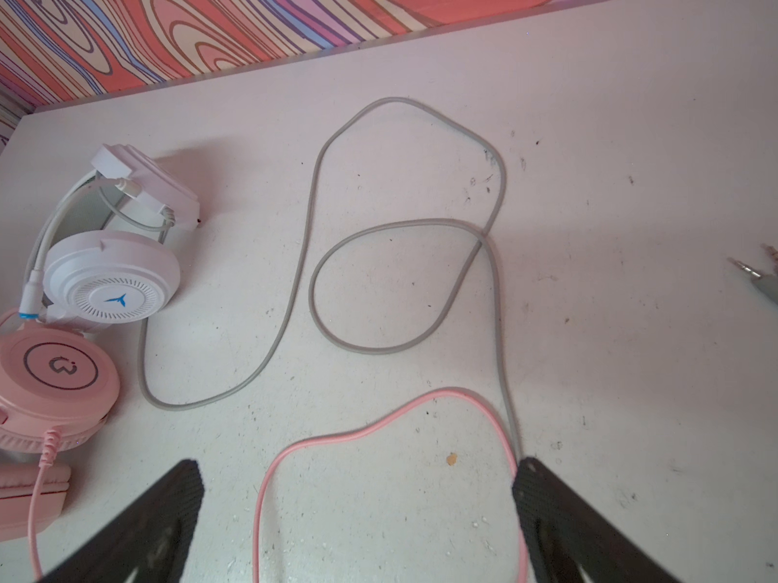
(1) From the camera's view, which side of the gripper is the pink headset near [37, 383] not on, left or right?
Solution: right
(2) If the photo is trimmed a little at a time from the top, which of the white headset near [111, 283] or the pink headset near [37, 383] gets cut off first?
Solution: the white headset
